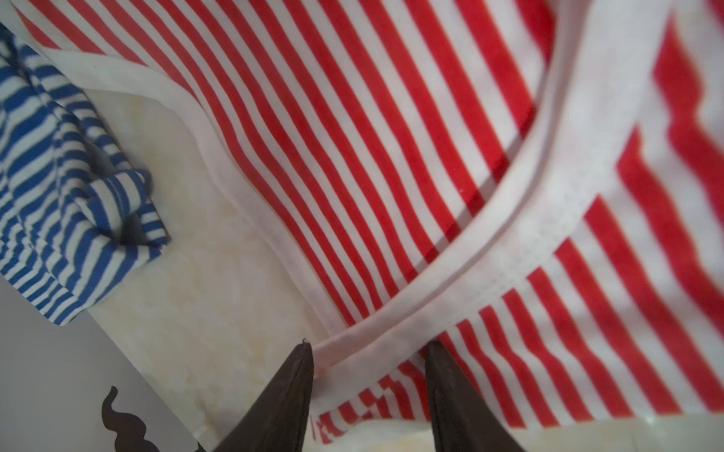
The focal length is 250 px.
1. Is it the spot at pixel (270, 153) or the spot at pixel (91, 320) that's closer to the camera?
Should be the spot at pixel (270, 153).
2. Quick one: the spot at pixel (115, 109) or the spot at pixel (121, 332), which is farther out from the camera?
The spot at pixel (121, 332) lies farther out.
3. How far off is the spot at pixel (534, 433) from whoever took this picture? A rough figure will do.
Close to 9 centimeters.
